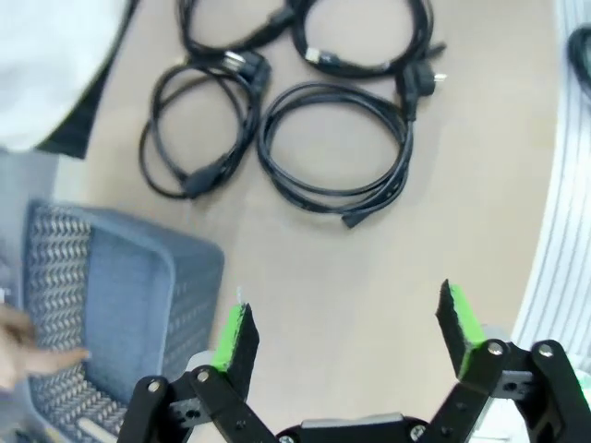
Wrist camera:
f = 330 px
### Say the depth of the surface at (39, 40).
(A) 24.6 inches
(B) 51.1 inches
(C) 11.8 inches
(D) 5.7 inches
(C) 11.8 inches

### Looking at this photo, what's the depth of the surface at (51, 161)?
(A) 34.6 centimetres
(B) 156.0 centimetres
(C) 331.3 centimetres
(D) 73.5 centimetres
(B) 156.0 centimetres

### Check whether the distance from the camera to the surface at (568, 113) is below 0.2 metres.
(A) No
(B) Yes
(A) No

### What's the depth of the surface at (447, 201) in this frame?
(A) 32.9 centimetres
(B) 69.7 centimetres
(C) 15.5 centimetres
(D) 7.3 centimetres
(A) 32.9 centimetres

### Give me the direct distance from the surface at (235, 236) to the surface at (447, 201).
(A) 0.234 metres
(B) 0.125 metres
(A) 0.234 metres

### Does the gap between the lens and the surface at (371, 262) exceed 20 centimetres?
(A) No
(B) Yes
(B) Yes

